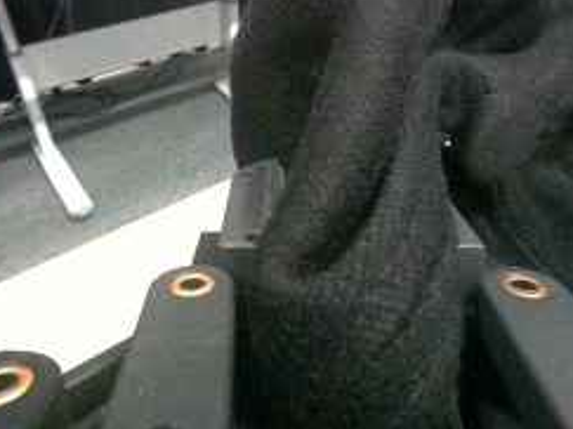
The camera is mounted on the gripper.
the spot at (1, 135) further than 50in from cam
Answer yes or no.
Yes.
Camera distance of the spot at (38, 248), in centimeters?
Approx. 141.8cm.
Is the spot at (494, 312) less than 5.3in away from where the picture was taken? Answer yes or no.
Yes.
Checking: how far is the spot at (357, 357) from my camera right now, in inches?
Approx. 2.6in.
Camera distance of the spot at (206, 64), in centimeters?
Approx. 231.3cm.
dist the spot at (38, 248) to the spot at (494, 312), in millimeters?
Approx. 1528mm.
